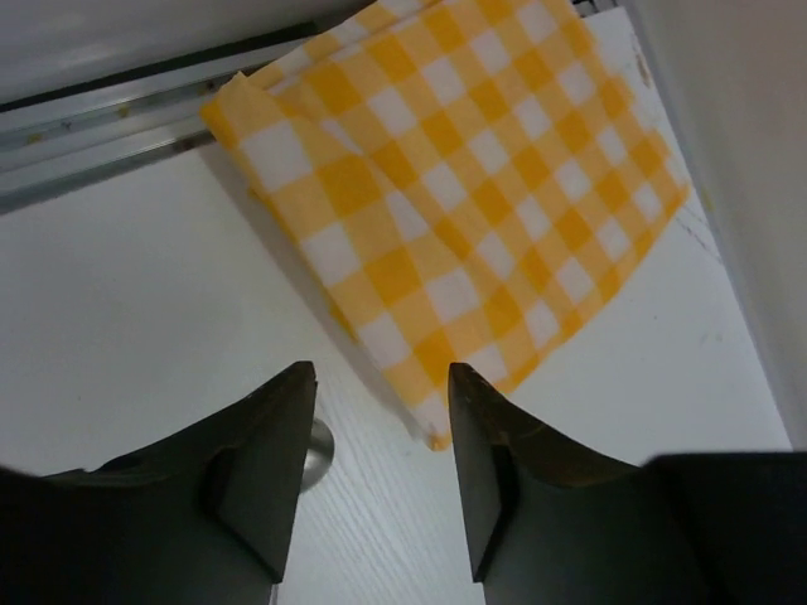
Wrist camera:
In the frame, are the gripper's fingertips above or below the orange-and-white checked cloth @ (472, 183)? Below
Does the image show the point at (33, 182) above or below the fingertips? Above
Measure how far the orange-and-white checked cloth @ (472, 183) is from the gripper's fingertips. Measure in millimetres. About 184 millimetres
